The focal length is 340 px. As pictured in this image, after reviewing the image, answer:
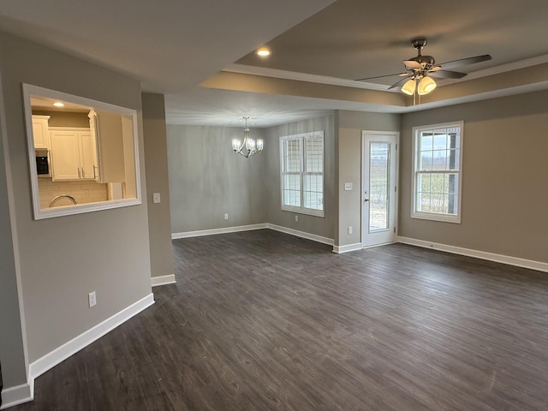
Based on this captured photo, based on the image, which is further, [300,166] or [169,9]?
[300,166]

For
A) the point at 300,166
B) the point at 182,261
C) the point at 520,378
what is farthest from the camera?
the point at 300,166

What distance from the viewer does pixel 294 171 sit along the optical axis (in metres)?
7.79

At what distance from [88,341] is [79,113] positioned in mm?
3595

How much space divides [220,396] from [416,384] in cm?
137

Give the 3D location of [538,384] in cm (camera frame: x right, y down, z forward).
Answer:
(183, 125, 239)

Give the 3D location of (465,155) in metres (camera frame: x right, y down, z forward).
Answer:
(3.17, -0.83, 5.70)

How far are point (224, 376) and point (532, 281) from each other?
4.20 m

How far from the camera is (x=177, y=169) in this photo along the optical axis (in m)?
7.66

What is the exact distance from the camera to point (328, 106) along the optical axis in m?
5.62

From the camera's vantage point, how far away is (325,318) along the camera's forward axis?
351 cm

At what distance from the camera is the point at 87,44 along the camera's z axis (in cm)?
262

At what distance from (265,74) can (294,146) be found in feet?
10.9

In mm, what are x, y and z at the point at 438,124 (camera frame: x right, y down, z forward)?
(2898, -1422, 6047)

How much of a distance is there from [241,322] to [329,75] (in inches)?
134

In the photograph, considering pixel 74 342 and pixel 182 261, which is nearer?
pixel 74 342

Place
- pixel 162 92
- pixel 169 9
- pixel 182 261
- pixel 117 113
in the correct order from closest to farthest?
pixel 169 9
pixel 117 113
pixel 162 92
pixel 182 261

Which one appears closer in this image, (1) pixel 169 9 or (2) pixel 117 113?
(1) pixel 169 9

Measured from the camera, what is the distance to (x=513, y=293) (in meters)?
4.08

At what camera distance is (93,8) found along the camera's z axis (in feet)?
6.57

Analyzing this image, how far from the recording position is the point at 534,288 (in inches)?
166

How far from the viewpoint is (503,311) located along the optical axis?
11.8ft

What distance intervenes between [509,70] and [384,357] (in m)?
4.11
